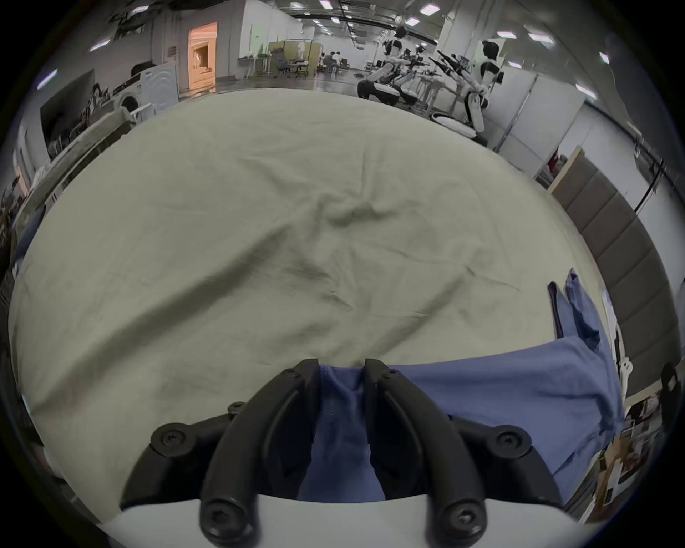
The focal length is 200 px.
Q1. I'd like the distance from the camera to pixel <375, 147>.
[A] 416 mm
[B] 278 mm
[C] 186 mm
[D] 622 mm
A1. B

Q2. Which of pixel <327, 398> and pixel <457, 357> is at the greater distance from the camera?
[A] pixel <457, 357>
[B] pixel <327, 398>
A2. A

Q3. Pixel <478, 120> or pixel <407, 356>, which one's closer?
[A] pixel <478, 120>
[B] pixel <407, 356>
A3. B

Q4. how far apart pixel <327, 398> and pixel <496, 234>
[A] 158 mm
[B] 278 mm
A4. B

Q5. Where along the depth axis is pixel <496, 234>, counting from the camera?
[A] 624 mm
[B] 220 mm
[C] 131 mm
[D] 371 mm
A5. B

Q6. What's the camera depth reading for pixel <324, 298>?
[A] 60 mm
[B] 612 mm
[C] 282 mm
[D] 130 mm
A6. D

